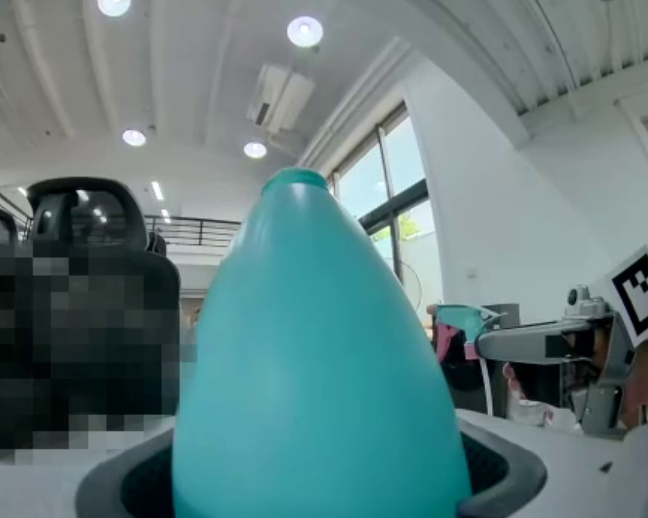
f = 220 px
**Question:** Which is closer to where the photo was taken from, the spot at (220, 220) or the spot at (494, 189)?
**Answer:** spot at (494, 189)

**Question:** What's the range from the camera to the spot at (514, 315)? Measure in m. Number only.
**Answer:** 1.4

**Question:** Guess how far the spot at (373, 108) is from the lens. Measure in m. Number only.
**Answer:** 3.9

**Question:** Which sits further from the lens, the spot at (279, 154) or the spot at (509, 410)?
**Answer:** spot at (279, 154)

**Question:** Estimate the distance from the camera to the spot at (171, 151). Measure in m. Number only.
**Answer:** 5.2

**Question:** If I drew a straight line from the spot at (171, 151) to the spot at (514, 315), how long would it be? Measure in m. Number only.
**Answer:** 7.4

